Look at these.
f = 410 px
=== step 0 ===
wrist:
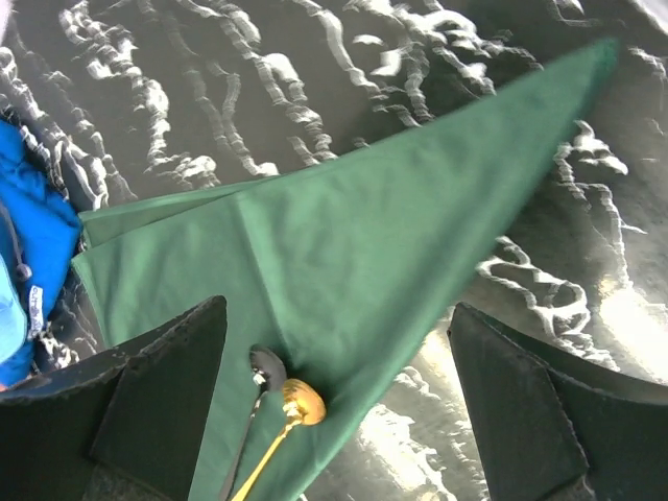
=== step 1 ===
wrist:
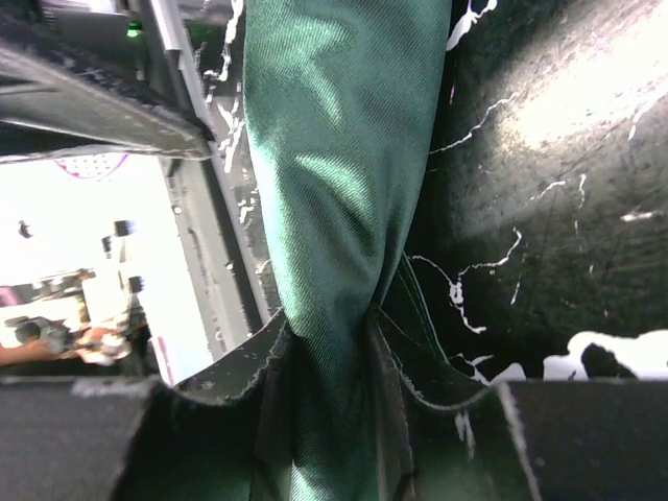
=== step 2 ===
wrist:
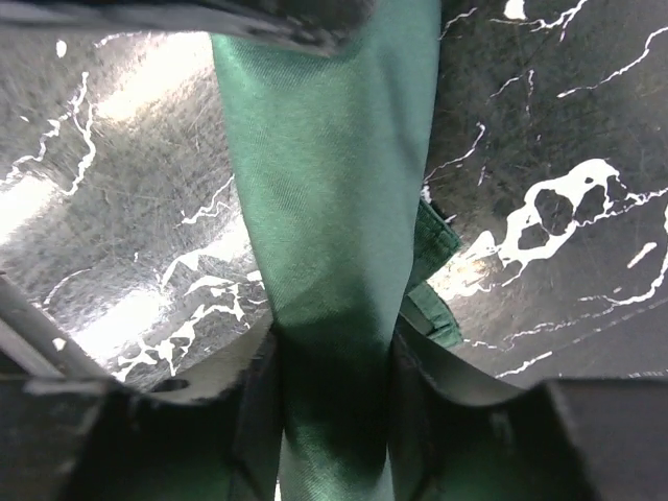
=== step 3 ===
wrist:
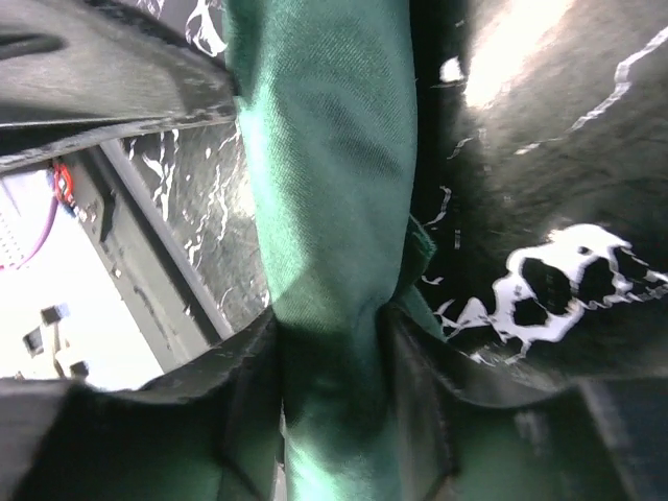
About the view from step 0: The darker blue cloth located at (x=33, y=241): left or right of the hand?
left
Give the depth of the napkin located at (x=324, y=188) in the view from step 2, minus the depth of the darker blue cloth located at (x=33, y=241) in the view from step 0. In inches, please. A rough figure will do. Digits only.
-13
